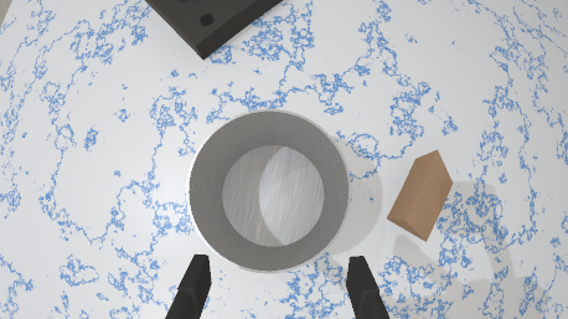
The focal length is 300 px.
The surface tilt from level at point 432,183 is 43°.
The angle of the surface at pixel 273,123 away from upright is 2°.
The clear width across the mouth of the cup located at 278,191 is 7.9cm.
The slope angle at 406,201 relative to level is 90°.
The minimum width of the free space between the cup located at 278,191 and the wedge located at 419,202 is 4.6cm.
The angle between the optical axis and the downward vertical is 9°.
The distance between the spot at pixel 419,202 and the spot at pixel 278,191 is 9.8cm.
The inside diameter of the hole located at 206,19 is 1.3cm.
